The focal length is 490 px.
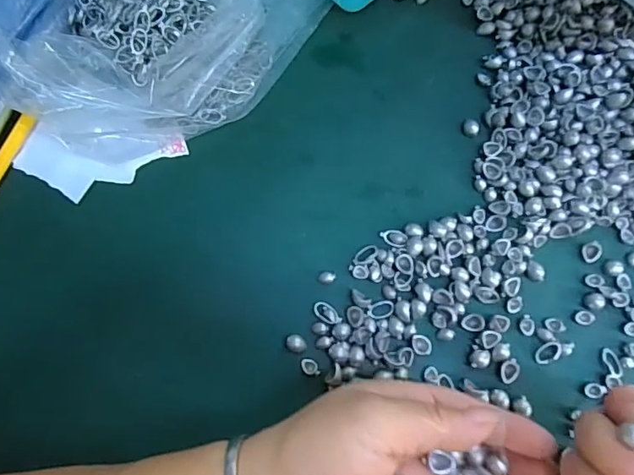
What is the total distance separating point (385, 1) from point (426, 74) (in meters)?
0.064

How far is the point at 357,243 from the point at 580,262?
0.141 meters

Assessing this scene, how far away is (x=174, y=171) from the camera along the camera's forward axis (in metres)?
0.308

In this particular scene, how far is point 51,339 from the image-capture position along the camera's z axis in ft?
0.967

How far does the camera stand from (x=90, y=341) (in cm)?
29.9

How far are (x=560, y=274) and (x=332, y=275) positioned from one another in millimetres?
141

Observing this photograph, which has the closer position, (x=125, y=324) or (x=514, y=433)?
(x=514, y=433)

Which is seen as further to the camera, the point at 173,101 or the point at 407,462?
the point at 173,101

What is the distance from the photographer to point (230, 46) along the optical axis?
0.309 meters

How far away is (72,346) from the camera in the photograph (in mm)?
297

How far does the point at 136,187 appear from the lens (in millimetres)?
301

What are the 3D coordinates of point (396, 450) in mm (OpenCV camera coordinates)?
(31, 83, 206)

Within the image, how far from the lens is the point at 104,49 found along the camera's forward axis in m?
0.275

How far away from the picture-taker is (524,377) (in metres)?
0.299

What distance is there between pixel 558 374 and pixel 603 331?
0.132 feet

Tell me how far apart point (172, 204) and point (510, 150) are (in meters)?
0.221

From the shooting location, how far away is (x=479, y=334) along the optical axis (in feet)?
0.988

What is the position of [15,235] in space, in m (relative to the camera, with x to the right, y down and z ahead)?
(-0.184, -0.002, 0.290)

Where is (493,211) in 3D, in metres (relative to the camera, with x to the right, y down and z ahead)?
(0.110, -0.017, 0.317)

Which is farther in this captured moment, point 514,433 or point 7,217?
point 7,217

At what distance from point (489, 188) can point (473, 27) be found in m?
0.124
